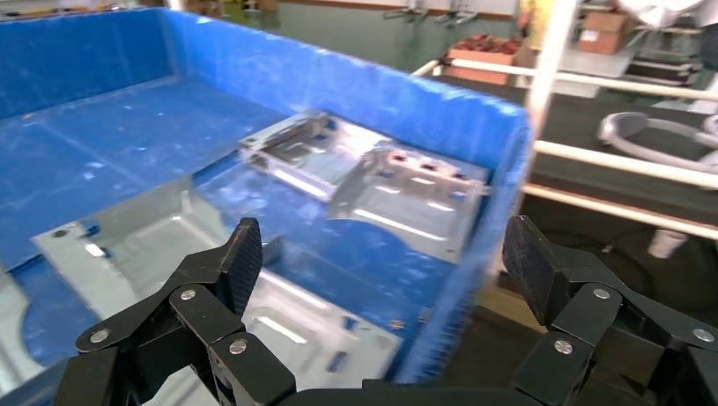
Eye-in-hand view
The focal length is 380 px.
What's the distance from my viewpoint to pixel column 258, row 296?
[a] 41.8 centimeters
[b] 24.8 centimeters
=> [b] 24.8 centimeters
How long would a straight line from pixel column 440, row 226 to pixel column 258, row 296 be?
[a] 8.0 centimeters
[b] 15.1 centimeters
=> [b] 15.1 centimeters
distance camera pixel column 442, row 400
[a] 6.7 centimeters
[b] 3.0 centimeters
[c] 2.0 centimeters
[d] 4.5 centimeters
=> [a] 6.7 centimeters
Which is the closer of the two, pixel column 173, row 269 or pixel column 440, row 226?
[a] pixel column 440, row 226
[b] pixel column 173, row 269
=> [b] pixel column 173, row 269
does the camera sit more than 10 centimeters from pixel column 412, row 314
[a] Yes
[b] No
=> [a] Yes
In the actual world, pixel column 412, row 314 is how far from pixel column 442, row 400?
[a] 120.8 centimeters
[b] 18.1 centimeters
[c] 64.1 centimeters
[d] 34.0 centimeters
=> [b] 18.1 centimeters
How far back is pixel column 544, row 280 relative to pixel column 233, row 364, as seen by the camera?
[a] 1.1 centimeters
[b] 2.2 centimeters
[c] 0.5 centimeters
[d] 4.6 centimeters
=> [d] 4.6 centimeters
